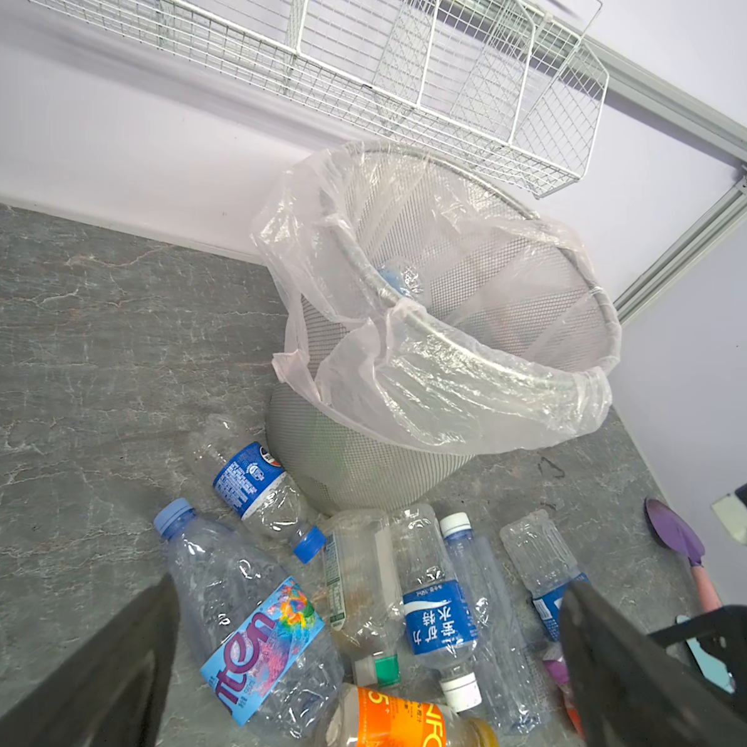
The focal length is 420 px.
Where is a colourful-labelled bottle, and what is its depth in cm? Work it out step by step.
Position in the image: (230, 458)
Endpoints: (200, 428), (318, 552)
Size in pixels = sqrt((318 - 200)^2 + (552 - 428)^2) = 171 px
True size ≈ 15.7 cm
Depth = focal length * true size / size in pixels = 420 * 15.7 / 171 = 38.6 cm
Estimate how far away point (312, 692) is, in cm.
31.1
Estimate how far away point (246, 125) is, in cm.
54.6
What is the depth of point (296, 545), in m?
0.39
